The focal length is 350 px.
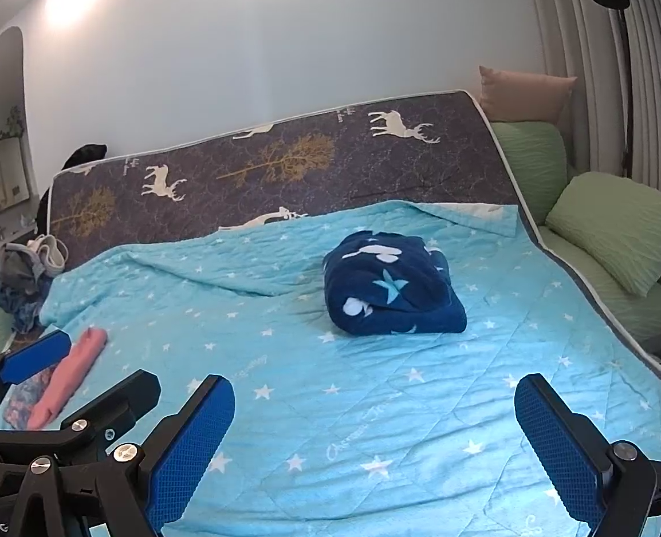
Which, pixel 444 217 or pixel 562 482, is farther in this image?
pixel 444 217

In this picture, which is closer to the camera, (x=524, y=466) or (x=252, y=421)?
(x=524, y=466)

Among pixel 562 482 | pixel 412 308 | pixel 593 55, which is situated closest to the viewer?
pixel 562 482

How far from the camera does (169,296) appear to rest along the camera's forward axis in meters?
0.839

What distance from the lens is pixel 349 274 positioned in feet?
1.712

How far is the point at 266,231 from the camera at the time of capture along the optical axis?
39.10 inches

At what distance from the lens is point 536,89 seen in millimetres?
1012

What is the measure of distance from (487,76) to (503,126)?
20.1cm

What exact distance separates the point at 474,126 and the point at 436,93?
8.60 inches

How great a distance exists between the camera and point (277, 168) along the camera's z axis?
1172 mm

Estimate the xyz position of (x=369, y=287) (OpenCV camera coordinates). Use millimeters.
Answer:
(56, 28, 506)

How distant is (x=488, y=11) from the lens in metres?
1.071

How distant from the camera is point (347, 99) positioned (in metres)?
1.299

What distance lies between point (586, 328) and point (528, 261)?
281 mm

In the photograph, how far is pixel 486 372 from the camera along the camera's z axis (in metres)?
0.419

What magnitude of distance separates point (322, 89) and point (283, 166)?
0.408m

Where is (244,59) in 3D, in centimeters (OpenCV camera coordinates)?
(-38.2, -86.0, 125.0)

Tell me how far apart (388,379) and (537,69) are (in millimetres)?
1480

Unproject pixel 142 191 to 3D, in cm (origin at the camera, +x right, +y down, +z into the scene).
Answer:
(-76.4, -31.0, 125.7)

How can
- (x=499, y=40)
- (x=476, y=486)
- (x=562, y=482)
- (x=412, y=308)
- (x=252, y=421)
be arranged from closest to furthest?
(x=562, y=482) < (x=476, y=486) < (x=252, y=421) < (x=412, y=308) < (x=499, y=40)

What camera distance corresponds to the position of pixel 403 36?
46.12 inches

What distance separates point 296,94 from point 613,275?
4.218ft

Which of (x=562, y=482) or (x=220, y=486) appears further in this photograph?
(x=220, y=486)
